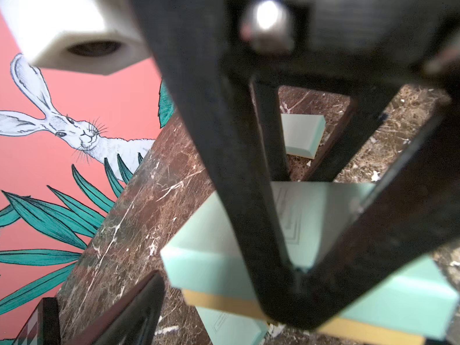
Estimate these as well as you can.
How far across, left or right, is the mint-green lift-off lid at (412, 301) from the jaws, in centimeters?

Around 3.7 cm right.

